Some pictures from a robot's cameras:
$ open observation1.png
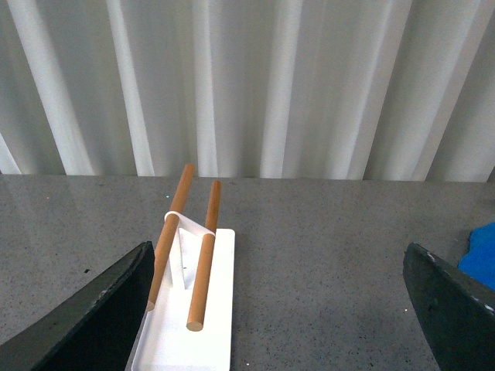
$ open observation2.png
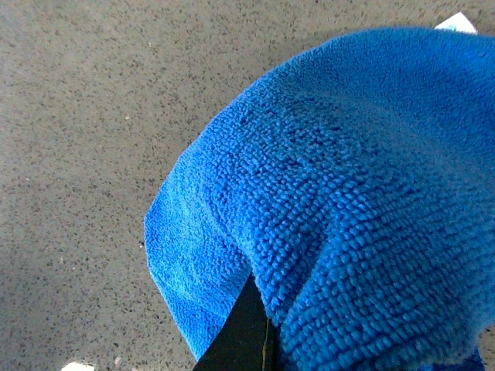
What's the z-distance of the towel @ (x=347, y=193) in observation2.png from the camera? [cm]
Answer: 6.4 cm
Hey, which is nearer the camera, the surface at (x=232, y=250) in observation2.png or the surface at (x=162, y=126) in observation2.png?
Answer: the surface at (x=232, y=250) in observation2.png
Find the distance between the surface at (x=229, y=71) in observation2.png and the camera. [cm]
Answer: 22.7 cm
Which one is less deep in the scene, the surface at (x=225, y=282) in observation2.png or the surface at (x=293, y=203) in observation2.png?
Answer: the surface at (x=293, y=203) in observation2.png
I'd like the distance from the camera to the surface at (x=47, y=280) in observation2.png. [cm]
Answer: 24.7 cm
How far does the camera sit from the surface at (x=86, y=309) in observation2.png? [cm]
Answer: 23.4 cm
